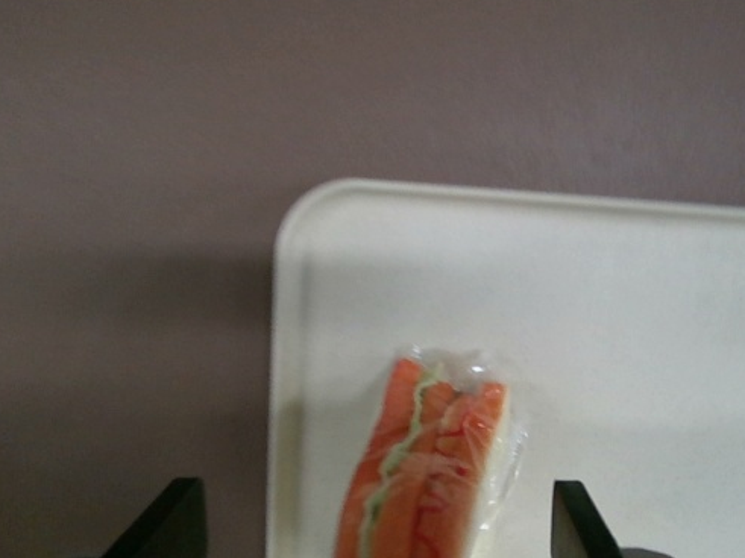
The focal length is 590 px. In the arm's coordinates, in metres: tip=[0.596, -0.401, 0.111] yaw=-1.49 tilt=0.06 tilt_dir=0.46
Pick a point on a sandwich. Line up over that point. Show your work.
Sandwich: pixel (424, 520)
Going straight down, the gripper lands at: (401, 403)
Gap right in the picture ≈ 0.010 m
Gap up in the picture ≈ -0.024 m
Picture right, in the arm's axes = (cos(yaw), sin(yaw)) = (cos(-1.49), sin(-1.49)) = (0.081, -0.997)
Picture up, in the arm's axes = (-sin(yaw), cos(yaw)) = (0.997, 0.081)
Move = gap right × picture right + gap up × picture up = 0.010 × (0.081, -0.997) + (-0.024) × (0.997, 0.081) = (-0.023, -0.012) m
New position = tip + move = (0.596, -0.401) + (-0.023, -0.012) = (0.573, -0.413) m
Length of the move = √((-0.023)² + (-0.012)²) = 0.026 m
Lined up before the move (within 0.02 m)? 0.026 ≥ 0.02, so no
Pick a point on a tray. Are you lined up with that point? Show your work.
Tray: pixel (697, 369)
Going straight down, the gripper lands at: (401, 403)
Gap right in the picture ≈ 0.132 m
Gap up in the picture ≈ 0.009 m
Picture right, in the arm's axes = (cos(yaw), sin(yaw)) = (cos(-1.49), sin(-1.49)) = (0.081, -0.997)
Picture up, in the arm's axes = (-sin(yaw), cos(yaw)) = (0.997, 0.081)
Move = gap right × picture right + gap up × picture up = 0.132 × (0.081, -0.997) + 0.009 × (0.997, 0.081) = (0.020, -0.131) m
New position = tip + move = (0.596, -0.401) + (0.020, -0.131) = (0.616, -0.532) m
Length of the move = √(0.020² + (-0.131)²) = 0.133 m
Lined up (within 0.02 m)? 0.133 ≥ 0.02, so no
